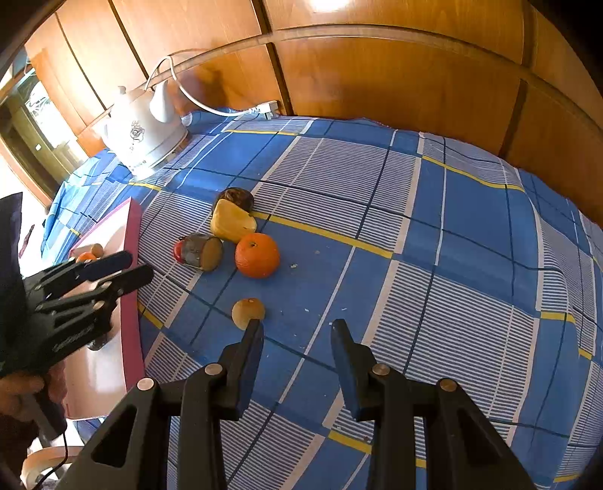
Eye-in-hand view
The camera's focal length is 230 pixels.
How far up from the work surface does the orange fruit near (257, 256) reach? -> 3.1 cm.
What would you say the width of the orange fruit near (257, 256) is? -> 3.8 cm.
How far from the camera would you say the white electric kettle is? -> 28.4 cm.
